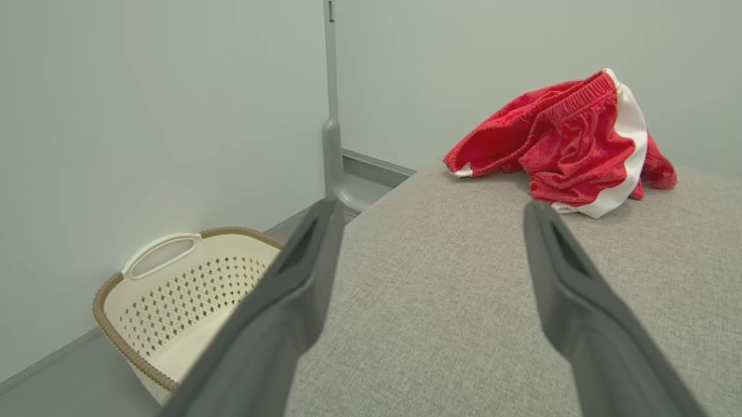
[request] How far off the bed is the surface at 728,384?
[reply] 0.0 in
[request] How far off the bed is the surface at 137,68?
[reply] 2.3 in
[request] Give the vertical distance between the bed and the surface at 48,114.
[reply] 1.6 in
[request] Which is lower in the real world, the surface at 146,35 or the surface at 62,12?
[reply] the surface at 146,35
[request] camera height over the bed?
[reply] 9.5 in
